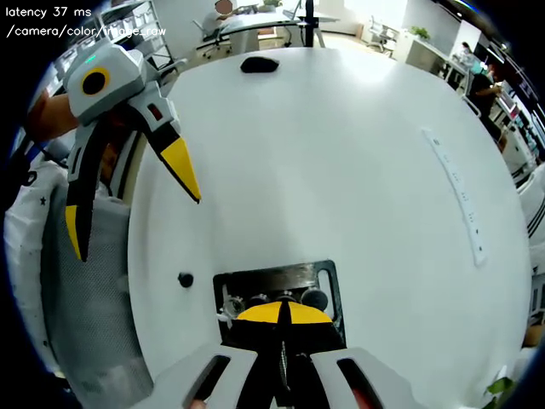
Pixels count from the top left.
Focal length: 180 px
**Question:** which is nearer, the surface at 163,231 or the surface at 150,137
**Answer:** the surface at 150,137

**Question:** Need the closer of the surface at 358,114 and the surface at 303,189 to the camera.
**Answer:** the surface at 303,189

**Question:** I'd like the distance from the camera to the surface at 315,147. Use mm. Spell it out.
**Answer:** two hundred forty-six millimetres

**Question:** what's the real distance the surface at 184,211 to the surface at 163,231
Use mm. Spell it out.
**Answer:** forty-four millimetres

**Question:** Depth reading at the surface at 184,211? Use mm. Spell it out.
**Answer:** two hundred twenty-three millimetres

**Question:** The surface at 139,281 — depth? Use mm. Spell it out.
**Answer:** one hundred ninety-three millimetres

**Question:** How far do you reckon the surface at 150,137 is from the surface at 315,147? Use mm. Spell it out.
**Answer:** two hundred twelve millimetres

